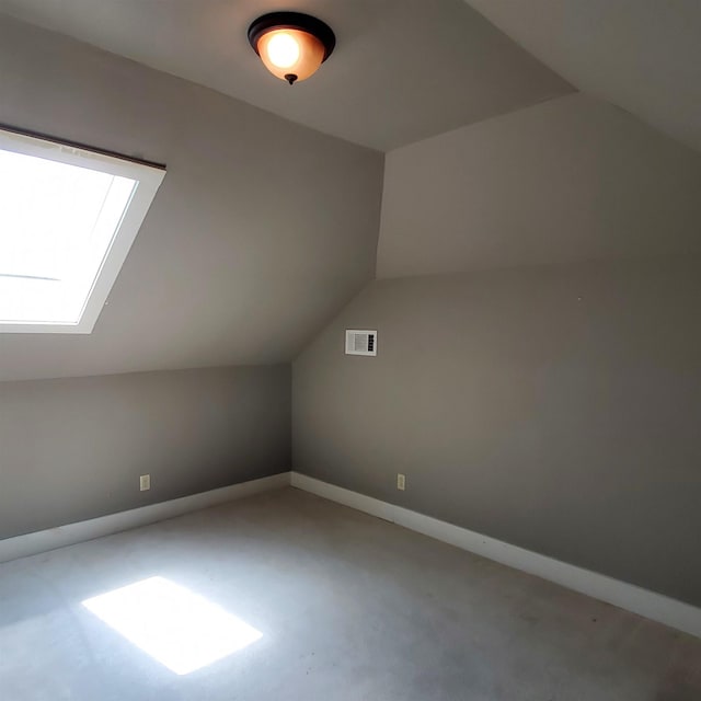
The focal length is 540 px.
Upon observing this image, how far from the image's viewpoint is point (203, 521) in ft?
12.2

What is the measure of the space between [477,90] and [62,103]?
1.52m

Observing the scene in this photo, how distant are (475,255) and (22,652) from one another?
114 inches

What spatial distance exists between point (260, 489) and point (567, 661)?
2647 millimetres

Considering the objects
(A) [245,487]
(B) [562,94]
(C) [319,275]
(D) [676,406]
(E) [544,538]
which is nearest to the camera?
(B) [562,94]

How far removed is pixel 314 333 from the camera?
13.7ft

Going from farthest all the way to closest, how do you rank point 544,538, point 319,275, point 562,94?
point 319,275 → point 544,538 → point 562,94

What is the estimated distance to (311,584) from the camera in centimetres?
288

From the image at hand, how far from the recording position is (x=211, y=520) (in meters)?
3.74

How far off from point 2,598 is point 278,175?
8.20 feet

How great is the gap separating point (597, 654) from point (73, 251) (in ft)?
10.2

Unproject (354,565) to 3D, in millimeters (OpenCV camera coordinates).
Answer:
(22, 1247, 3104)

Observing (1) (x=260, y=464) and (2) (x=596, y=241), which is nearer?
(2) (x=596, y=241)

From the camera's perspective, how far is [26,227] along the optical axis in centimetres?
261

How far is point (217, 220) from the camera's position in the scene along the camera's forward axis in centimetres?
267

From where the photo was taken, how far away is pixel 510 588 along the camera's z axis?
2846 millimetres

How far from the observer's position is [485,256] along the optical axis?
3062 mm

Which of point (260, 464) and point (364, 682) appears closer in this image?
point (364, 682)

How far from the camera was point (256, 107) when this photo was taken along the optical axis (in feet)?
7.41

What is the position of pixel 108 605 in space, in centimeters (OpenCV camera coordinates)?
(-119, 125, 263)

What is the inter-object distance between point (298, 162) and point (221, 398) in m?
2.07

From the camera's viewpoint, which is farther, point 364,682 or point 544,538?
point 544,538

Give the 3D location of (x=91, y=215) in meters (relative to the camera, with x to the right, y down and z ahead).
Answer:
(-1.26, -0.66, 2.60)
